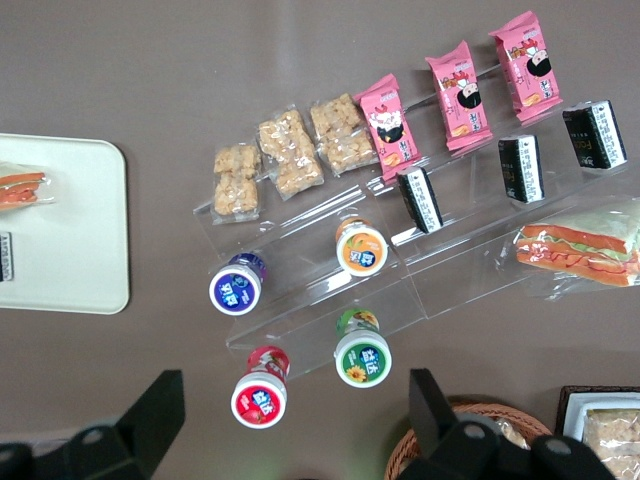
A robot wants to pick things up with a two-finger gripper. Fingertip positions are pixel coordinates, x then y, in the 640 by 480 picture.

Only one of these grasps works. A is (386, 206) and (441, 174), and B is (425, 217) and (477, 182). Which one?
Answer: A

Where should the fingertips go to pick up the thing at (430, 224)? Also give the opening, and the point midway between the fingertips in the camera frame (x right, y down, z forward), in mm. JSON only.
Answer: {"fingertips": [[397, 208], [437, 190]], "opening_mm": 52, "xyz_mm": [112, -49, 463]}

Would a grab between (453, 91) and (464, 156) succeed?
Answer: No

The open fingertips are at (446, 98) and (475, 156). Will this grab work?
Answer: No

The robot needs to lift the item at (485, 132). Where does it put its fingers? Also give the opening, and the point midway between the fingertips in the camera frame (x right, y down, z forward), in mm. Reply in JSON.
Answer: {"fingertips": [[424, 123], [488, 101]], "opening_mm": 89, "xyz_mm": [178, -173, 518]}

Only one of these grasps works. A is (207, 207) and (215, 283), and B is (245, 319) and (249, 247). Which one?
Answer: B

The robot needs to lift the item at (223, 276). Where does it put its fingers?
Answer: [[212, 265], [267, 301]]

